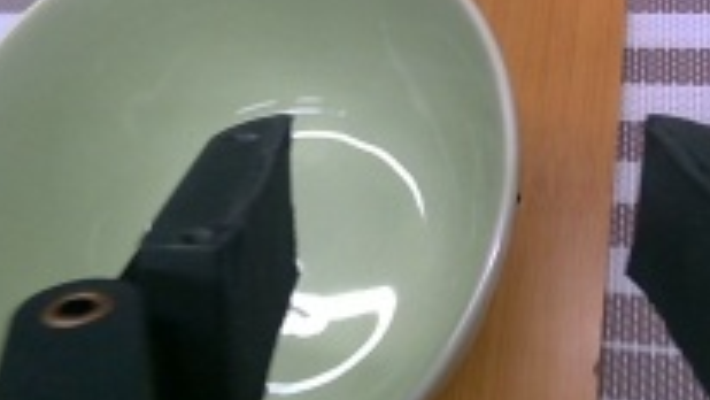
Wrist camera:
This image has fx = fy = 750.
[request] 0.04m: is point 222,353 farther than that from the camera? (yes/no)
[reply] yes
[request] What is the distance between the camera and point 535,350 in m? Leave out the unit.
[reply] 0.172
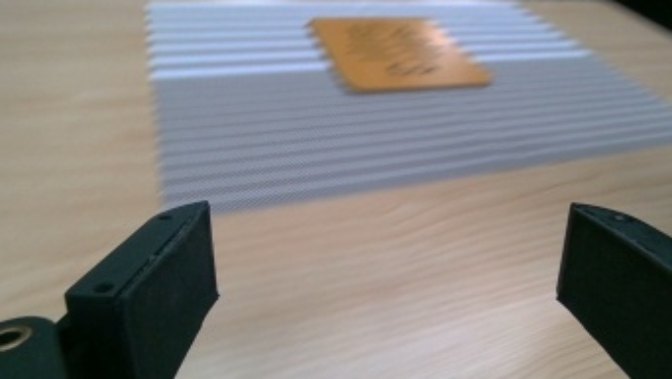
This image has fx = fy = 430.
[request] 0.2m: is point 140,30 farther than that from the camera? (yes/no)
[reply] yes
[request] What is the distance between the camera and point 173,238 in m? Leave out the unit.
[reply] 0.078
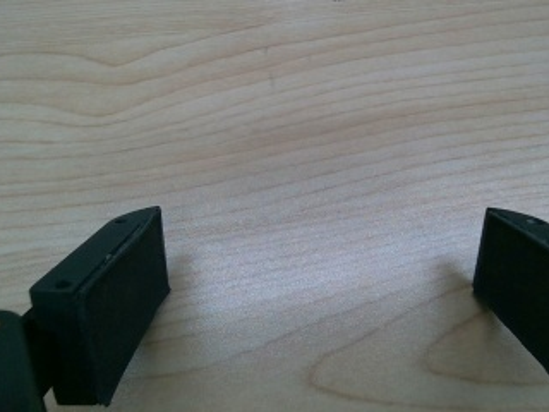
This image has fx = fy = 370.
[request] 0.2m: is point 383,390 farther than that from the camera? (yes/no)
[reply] no
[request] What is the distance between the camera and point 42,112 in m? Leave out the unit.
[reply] 0.142
